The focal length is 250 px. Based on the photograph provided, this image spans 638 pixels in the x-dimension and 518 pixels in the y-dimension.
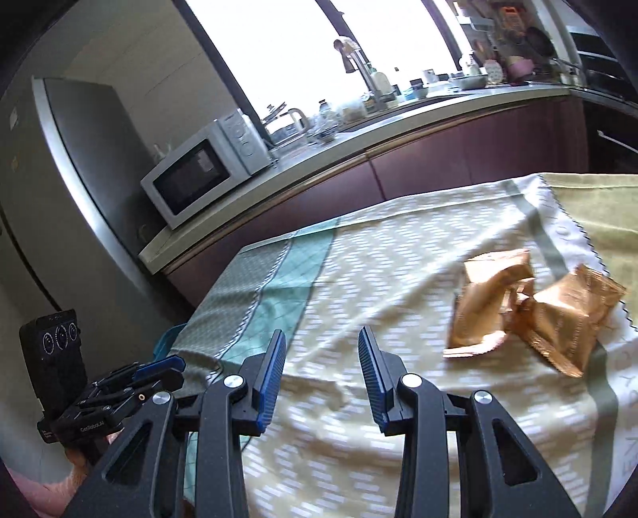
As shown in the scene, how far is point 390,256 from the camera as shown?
0.28 metres

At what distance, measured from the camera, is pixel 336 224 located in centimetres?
39.3

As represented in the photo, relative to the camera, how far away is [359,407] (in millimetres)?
165

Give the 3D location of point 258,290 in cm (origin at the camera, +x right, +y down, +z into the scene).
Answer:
(-9.1, 2.1, 34.9)

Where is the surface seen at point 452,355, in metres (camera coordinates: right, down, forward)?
(0.098, 0.060, 0.157)

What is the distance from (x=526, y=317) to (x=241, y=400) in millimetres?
183

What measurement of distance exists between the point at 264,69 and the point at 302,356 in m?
1.36

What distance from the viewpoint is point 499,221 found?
0.23 meters

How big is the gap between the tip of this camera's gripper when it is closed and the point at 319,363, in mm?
90

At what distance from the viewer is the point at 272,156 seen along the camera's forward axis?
30.70 inches

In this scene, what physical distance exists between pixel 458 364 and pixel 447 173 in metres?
0.71

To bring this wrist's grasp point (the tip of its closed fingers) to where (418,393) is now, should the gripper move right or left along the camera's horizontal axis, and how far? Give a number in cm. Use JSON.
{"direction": "right", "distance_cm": 3.1}

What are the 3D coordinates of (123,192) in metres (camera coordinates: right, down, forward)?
(-0.733, -0.311, 0.649)

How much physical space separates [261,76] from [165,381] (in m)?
1.36

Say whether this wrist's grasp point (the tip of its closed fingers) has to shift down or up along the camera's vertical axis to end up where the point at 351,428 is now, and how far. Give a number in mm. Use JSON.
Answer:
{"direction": "down", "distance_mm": 75}

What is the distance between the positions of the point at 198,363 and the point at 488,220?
0.42 m

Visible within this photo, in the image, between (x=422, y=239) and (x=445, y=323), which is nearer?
(x=445, y=323)

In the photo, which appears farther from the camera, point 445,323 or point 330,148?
point 330,148

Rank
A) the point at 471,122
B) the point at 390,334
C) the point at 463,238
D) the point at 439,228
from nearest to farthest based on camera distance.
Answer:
the point at 390,334
the point at 463,238
the point at 439,228
the point at 471,122

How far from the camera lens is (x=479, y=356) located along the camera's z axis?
0.15 metres

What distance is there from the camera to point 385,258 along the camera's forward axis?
283mm

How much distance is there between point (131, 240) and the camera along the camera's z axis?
2.082 ft

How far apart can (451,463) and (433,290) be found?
153 millimetres

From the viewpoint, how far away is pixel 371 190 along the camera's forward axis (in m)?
0.66

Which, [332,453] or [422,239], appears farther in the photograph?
[422,239]

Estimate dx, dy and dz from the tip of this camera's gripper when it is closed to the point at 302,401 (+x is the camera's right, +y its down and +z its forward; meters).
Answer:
(-0.017, 0.070, 0.060)

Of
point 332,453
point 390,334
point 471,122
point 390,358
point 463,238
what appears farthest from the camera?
point 471,122
